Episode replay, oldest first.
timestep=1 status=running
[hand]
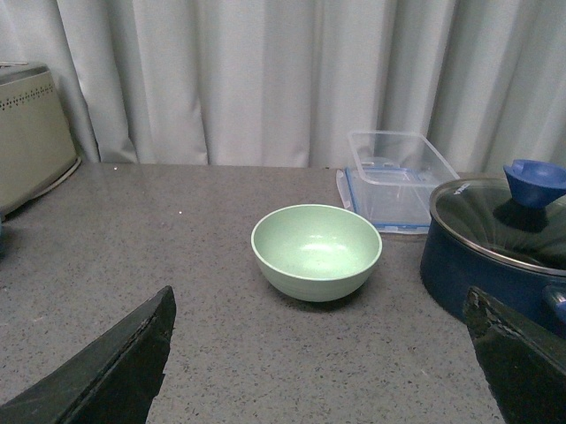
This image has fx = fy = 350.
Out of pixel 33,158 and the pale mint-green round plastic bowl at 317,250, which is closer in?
The pale mint-green round plastic bowl at 317,250.
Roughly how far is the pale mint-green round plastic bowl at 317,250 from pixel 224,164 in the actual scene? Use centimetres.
34.9 centimeters.
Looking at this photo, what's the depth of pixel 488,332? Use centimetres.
8.9 centimeters.
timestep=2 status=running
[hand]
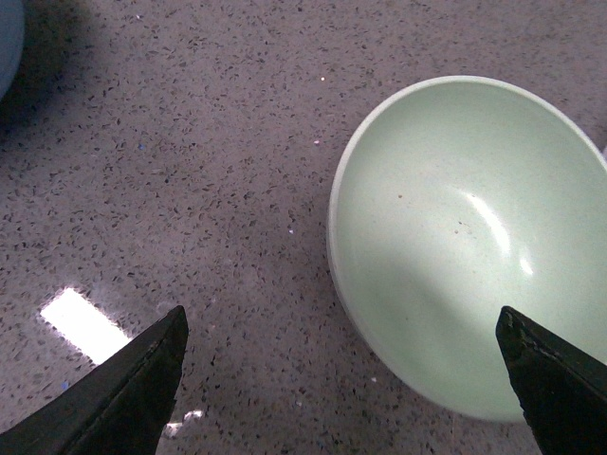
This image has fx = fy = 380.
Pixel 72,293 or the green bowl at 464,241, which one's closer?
Pixel 72,293.
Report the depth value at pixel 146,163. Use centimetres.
18.3 centimeters.
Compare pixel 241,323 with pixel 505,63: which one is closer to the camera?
Pixel 241,323.
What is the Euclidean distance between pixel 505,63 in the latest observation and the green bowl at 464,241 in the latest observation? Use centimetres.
13.6 centimeters.
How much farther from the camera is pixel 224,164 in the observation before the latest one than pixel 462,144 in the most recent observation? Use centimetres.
52.3 centimeters.
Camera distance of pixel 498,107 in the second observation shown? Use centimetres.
16.8 centimeters.
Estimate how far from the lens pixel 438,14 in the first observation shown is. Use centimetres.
56.0 centimeters.
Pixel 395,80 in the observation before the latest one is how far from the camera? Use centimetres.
64.8 centimeters.
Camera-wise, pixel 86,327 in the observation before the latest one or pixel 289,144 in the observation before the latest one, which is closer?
Pixel 86,327 in the observation before the latest one.
